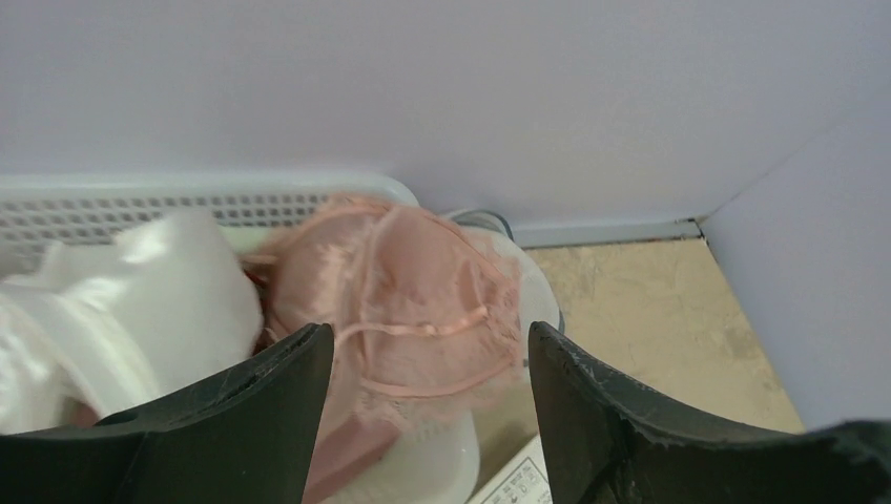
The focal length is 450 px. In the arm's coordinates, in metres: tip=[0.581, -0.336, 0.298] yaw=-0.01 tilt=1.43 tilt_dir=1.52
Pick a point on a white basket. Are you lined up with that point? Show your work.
White basket: at (159, 197)
Spot straight below the gripper: (354, 447)
Offset right in the image ≈ -0.168 m
Offset up in the image ≈ 0.157 m
Image right, in the arm's axes = (cos(yaw), sin(yaw)) = (cos(-0.01), sin(-0.01)) = (1.000, -0.010)
Image up, in the arm's axes = (-sin(yaw), cos(yaw)) = (0.010, 1.000)
Move = offset right * image right + offset up * image up = -0.168 * (1.000, -0.010) + 0.157 * (0.010, 1.000) = (-0.166, 0.159) m
Target = tip + move = (0.581, -0.336) + (-0.166, 0.159) = (0.415, -0.177) m
Length of the move = sqrt((-0.166)^2 + 0.159^2) = 0.230 m
Lined up (within 0.02 m)? 0.230 >= 0.02, so no
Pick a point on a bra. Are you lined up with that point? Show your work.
Bra: at (411, 303)
Spot straight below the gripper: (354, 447)
Offset right in the image ≈ 0.021 m
Offset up in the image ≈ 0.082 m
Image right, in the arm's axes = (cos(yaw), sin(yaw)) = (cos(-0.01), sin(-0.01)) = (1.000, -0.010)
Image up, in the arm's axes = (-sin(yaw), cos(yaw)) = (0.010, 1.000)
Move = offset right * image right + offset up * image up = 0.021 * (1.000, -0.010) + 0.082 * (0.010, 1.000) = (0.022, 0.082) m
Target = tip + move = (0.581, -0.336) + (0.022, 0.082) = (0.603, -0.254) m
Length of the move = sqrt(0.022^2 + 0.082^2) = 0.085 m
Lined up (within 0.02 m)? 0.085 >= 0.02, so no
